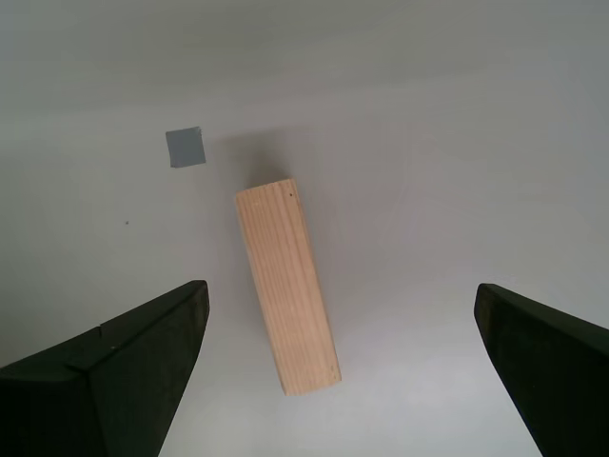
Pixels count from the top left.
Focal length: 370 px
<question>Verify: width of the wooden block > 15 mm? Return a boolean.</question>
<answer>true</answer>
<question>What's the overall length of the wooden block (millimeters)?</question>
<answer>approx. 118 mm</answer>
<question>What distance is the wooden block from the camera at (millimeters)?</question>
<answer>approx. 203 mm</answer>
